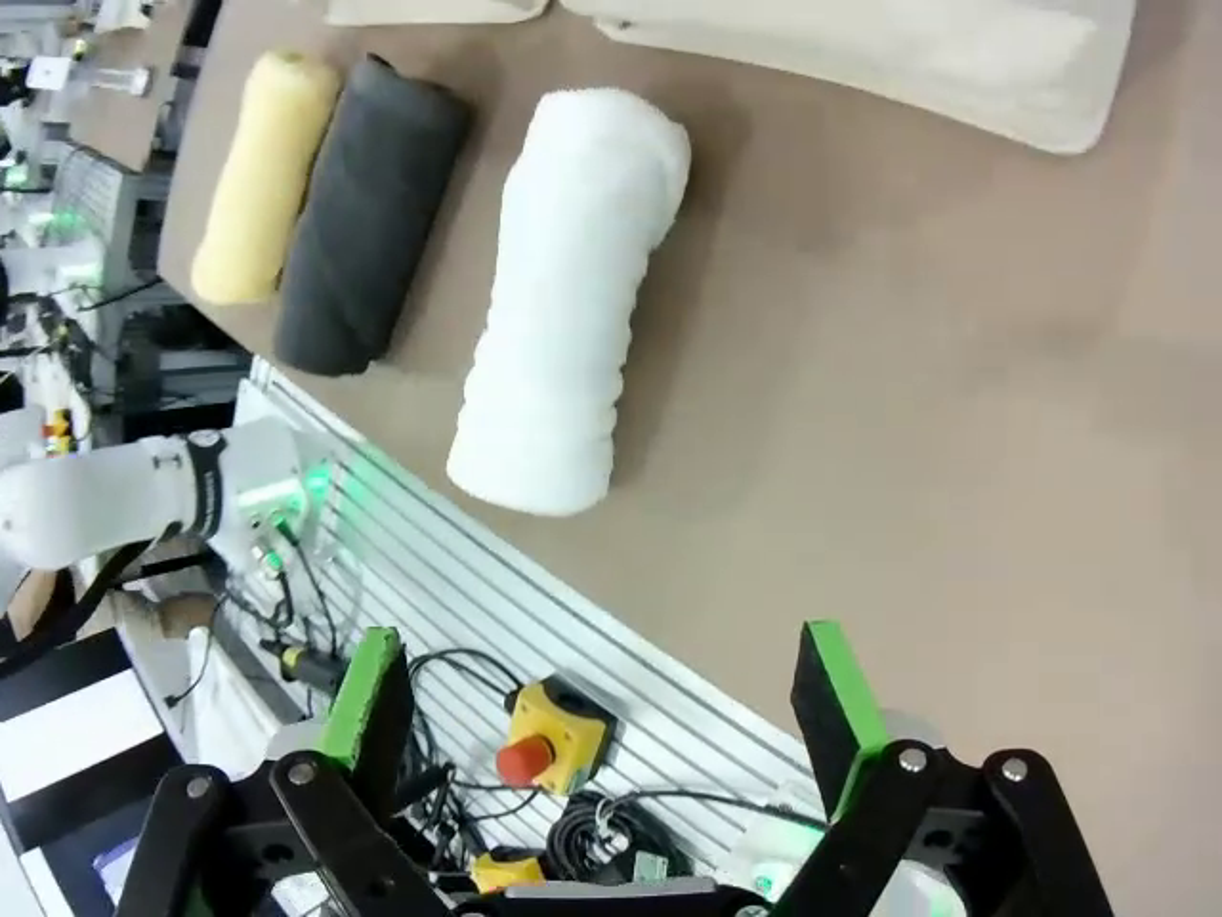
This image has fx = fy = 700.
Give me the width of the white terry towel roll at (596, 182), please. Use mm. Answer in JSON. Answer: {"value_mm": 68}
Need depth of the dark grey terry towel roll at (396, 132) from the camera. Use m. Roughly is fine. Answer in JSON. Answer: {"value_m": 0.38}
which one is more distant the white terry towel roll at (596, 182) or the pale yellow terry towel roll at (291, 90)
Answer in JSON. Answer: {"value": "pale yellow terry towel roll"}
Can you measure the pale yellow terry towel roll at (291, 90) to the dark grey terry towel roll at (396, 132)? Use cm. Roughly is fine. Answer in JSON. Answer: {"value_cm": 16}
